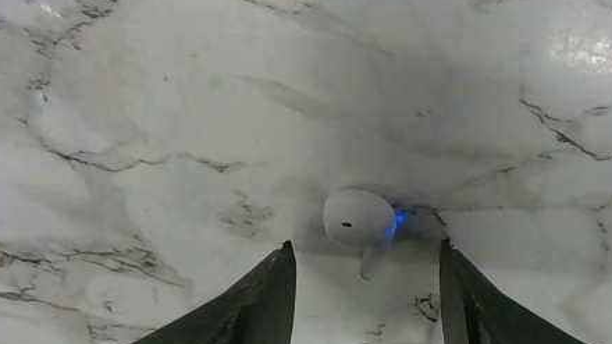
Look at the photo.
side-to-side offset of the small white rounded earbud @ (359, 217) from fingertips 0.2 centimeters left
What distance along the pointing axis separates the jaws from the small white rounded earbud @ (359, 217)? ~0.9 centimeters
